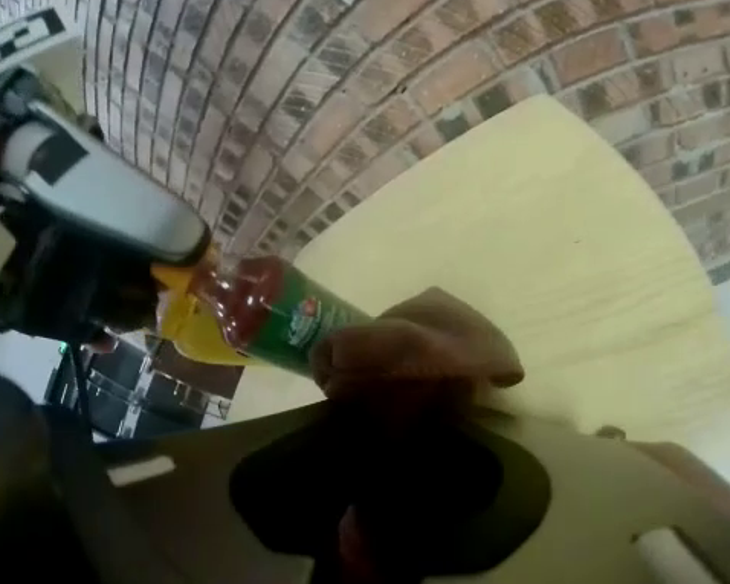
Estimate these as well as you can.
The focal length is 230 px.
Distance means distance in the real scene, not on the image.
Distance between the spot at pixel (345, 187) and the spot at pixel (420, 283) please
Reply in plain English.
Answer: Somewhere around 12.2 in.
Distance between the spot at pixel (578, 421) and the spot at pixel (510, 266) please
Reply in plain English.
Answer: Somewhere around 3.8 in.
Distance between the spot at pixel (216, 231) and the spot at pixel (235, 227) please
Reply in plain English.
Answer: Somewhere around 4.1 in.
Compute the depth of the spot at pixel (345, 187) in camera coordinates. Reply in plain English.
Answer: Its depth is about 16.4 in.
Along the viewing direction, how far away is the spot at pixel (510, 266)? Reply in plain English.
Answer: Estimated at 5.1 in.
So how far away from us is the spot at pixel (260, 205) in this picture? Reply in plain English.
Answer: The depth is 20.0 in.
What is the distance between the camera and the spot at pixel (420, 283)? Reply in plain English.
Answer: About 7.4 in from the camera.
How far does the spot at pixel (216, 231) lie from the point of view of this shot? Reply in plain English.
Answer: 25.2 in.
